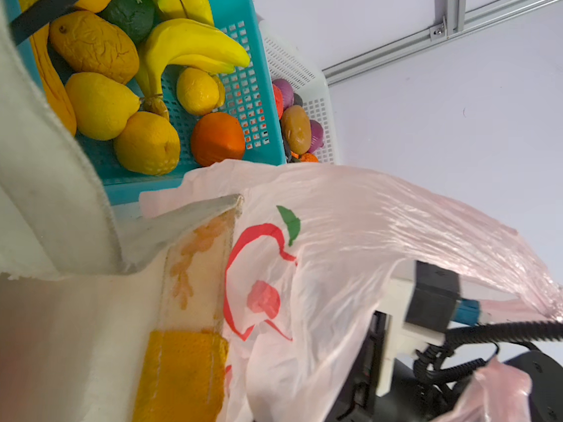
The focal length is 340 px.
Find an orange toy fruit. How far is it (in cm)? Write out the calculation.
Pixel: (218, 141)
Edges: (190, 143), (242, 132)
Apparent span = √((242 − 190)² + (143 − 132)²) = 53 px
Physical span ≈ 7.1 cm
Depth = focal length × physical span ÷ apparent span = 340 × 7.1 ÷ 53 = 45.5 cm
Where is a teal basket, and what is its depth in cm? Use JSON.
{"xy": [251, 102], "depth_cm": 49.8}
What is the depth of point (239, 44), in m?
0.487
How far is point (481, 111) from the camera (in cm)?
68.5
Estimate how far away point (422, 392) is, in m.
0.251
